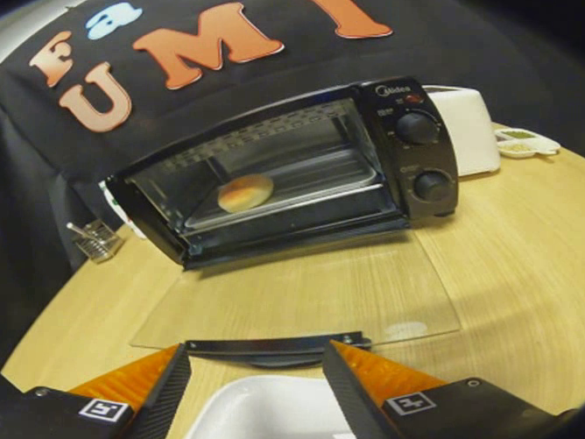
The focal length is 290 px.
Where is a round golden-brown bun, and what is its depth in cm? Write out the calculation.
Location: (245, 192)
Edge pixels: (217, 202), (274, 183)
Size in the image = √((274 - 217)² + (202 - 183)²) = 60 px
Real size ≈ 7.5 cm
Distance = focal length · real size / size in the image = 290 · 7.5 / 60 = 36.2 cm
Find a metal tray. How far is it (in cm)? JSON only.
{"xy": [298, 186], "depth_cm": 32.2}
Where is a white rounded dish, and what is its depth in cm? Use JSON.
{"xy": [271, 435], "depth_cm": 16.7}
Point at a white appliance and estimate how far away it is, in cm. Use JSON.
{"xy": [466, 129], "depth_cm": 25.8}
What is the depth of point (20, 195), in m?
1.015
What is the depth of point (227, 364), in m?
0.242
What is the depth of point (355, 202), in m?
0.275
